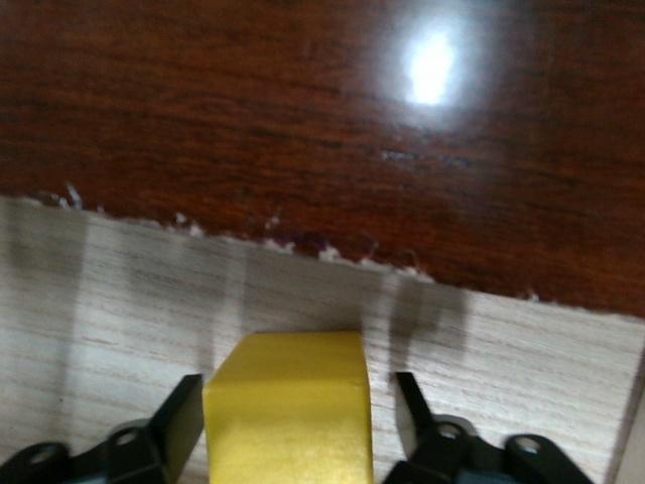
Work out how far the gripper fingertips are from the yellow block at (286, 403).
5.4 centimeters
